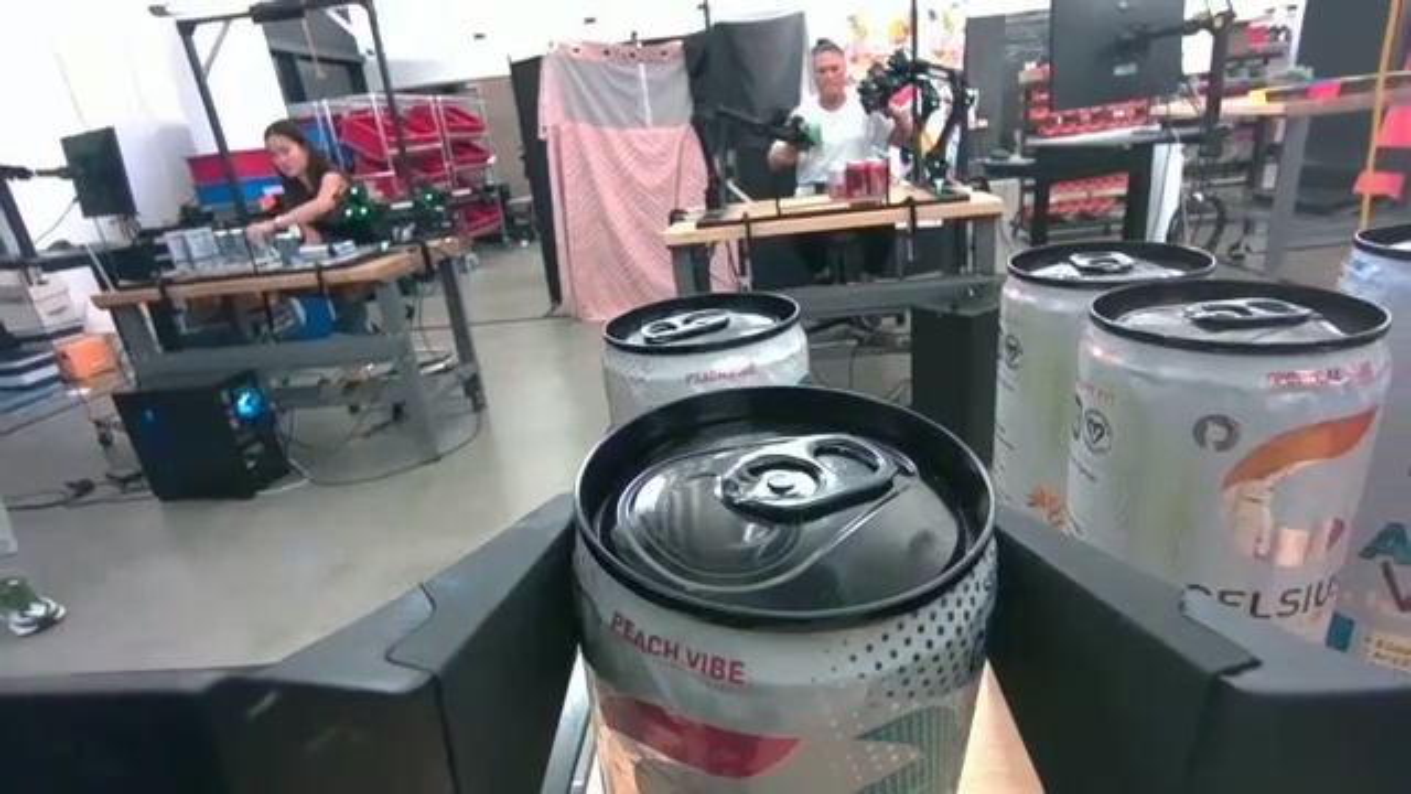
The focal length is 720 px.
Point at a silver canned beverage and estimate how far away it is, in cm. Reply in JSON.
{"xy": [785, 596], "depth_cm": 8.0}
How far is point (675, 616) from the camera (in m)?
0.079
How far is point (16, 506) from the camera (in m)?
2.963
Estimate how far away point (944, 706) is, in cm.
8.4
